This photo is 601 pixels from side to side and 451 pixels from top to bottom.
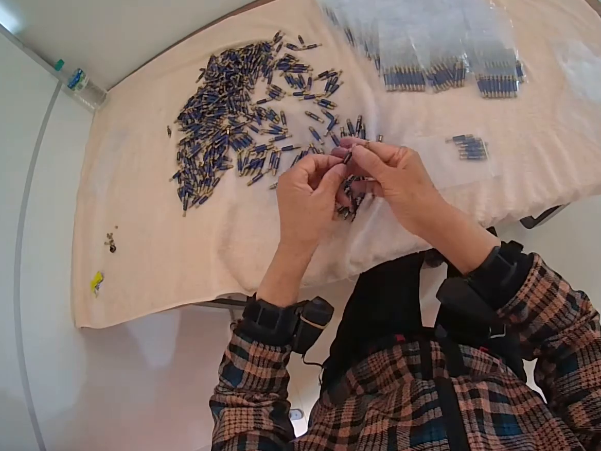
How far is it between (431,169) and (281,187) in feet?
0.663

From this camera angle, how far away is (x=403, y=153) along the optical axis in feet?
1.077

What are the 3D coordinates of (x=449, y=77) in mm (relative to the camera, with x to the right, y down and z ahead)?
(219, -228, 404)

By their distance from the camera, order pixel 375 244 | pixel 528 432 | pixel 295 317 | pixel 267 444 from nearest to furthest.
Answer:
pixel 528 432, pixel 267 444, pixel 295 317, pixel 375 244

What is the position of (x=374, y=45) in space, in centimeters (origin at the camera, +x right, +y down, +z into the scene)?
(11.2, -29.8, 45.3)

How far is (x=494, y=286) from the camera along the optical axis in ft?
0.908

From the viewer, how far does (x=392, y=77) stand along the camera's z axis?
1.439 ft

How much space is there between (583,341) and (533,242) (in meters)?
0.848

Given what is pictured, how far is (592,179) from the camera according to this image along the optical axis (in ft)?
0.976

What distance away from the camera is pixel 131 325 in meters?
0.787

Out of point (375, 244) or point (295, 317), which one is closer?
point (295, 317)

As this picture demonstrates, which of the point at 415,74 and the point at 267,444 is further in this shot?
the point at 415,74

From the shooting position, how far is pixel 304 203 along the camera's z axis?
327 millimetres

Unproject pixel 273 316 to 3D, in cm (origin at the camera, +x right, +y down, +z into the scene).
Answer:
(-3.1, 9.9, 33.7)

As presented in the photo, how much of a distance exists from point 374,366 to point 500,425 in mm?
249

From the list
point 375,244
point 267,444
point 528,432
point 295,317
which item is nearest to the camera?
point 528,432

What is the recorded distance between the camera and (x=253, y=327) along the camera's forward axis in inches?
13.19

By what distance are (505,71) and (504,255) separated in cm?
31.0

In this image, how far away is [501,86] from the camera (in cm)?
37.2

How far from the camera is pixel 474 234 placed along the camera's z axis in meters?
0.283

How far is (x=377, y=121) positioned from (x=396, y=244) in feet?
0.595

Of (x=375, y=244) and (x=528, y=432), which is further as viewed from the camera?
(x=375, y=244)

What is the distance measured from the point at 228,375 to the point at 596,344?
409 millimetres
